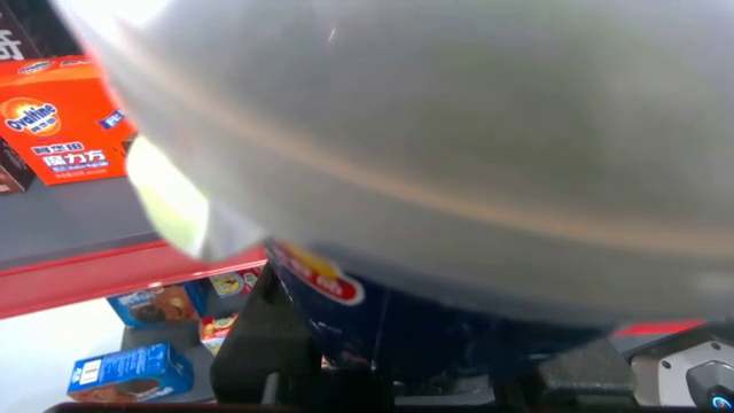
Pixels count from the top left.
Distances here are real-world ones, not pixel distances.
As the crow flies, the point at x=20, y=85 to the point at x=99, y=188 is 9.4 centimeters.
By my estimate, the point at x=168, y=395 is 58.1 centimeters from the camera.
The direct distance between the point at x=32, y=197 and the point at x=168, y=395 works out to 39.1 centimeters.
